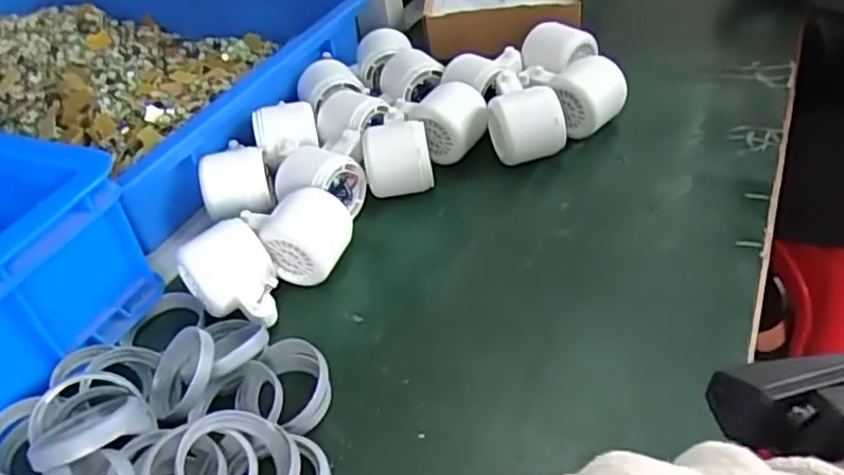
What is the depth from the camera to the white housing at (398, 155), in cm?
56.0
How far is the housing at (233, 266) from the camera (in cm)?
47.3
